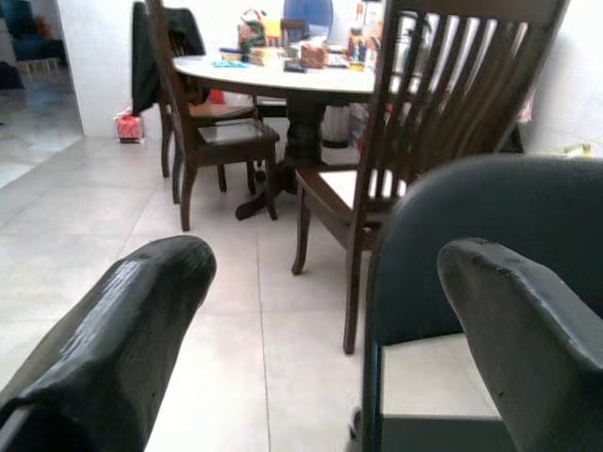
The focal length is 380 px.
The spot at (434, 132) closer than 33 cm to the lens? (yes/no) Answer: no
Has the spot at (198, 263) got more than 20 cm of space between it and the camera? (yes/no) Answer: no
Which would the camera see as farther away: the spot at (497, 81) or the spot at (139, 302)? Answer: the spot at (497, 81)
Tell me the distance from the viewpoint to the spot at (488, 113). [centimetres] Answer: about 80.9 cm
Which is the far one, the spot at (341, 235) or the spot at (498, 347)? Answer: the spot at (341, 235)
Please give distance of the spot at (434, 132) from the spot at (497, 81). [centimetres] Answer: about 15.3 cm
